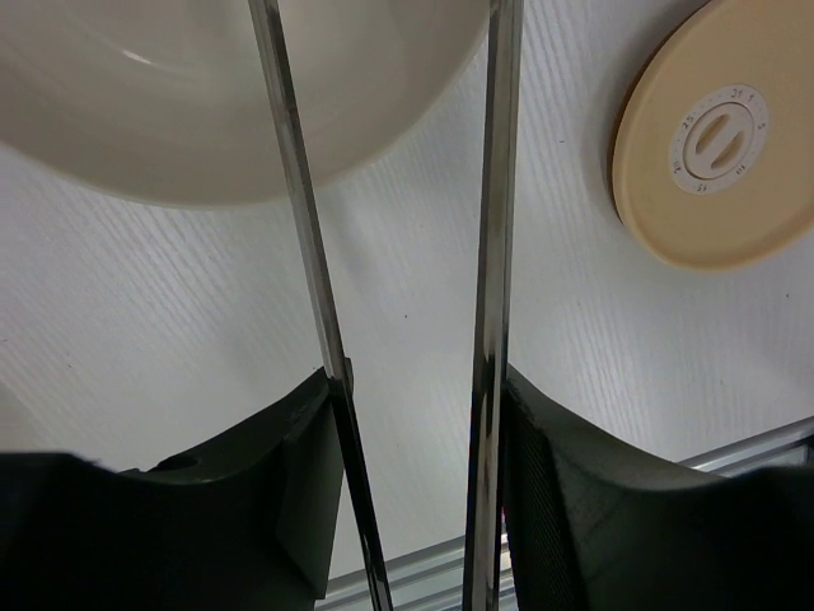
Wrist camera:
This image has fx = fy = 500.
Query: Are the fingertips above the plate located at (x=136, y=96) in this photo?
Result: no
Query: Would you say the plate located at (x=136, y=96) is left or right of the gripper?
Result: left
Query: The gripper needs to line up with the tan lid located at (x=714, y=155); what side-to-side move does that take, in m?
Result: right 0.121 m
